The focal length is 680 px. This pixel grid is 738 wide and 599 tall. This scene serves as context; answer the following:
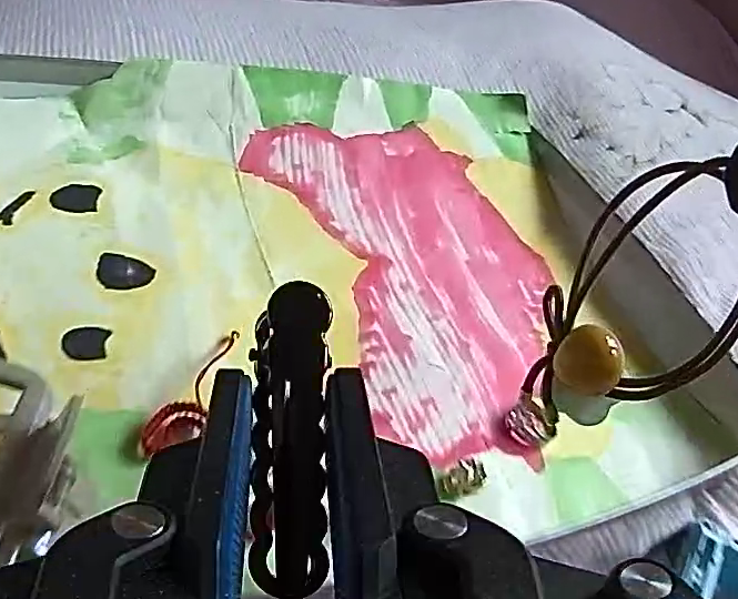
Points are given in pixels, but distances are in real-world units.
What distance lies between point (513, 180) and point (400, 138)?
0.070 metres

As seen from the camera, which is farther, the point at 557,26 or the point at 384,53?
the point at 557,26

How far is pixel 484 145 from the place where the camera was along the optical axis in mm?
377

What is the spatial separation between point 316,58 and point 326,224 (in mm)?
138

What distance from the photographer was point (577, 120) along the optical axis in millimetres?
439

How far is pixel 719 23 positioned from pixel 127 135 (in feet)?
3.978

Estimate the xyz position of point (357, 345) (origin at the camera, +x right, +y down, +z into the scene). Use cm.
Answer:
(-0.4, 1.7, 25.9)

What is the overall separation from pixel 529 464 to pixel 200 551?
0.607 feet

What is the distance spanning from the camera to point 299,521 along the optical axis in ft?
0.363

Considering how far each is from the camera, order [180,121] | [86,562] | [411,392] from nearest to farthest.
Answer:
[86,562] → [411,392] → [180,121]

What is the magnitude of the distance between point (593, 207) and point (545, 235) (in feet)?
0.104

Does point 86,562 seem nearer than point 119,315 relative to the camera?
Yes

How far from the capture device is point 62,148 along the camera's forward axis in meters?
0.276

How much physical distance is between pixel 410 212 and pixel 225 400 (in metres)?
0.235

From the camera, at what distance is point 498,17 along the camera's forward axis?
0.514 m

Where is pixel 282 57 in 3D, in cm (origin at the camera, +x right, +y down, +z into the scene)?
(-4.9, -14.1, 37.7)

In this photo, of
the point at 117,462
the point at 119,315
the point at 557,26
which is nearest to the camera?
the point at 117,462

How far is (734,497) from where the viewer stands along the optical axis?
0.261m

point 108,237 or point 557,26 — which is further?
point 557,26

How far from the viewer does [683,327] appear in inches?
12.02

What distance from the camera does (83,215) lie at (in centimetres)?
25.5

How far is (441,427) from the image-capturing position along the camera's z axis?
0.242 metres

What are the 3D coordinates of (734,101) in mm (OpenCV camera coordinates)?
(354, -174, 563)
